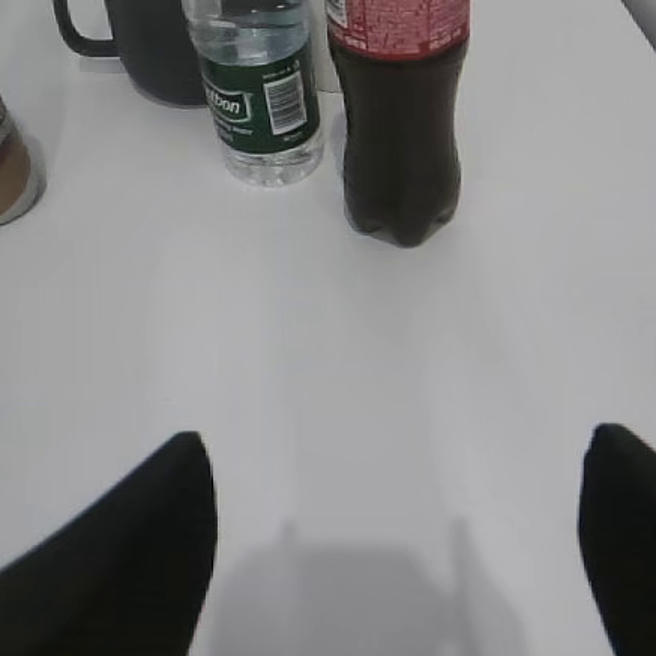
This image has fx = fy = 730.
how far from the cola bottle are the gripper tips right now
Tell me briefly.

Close to 0.218 metres.

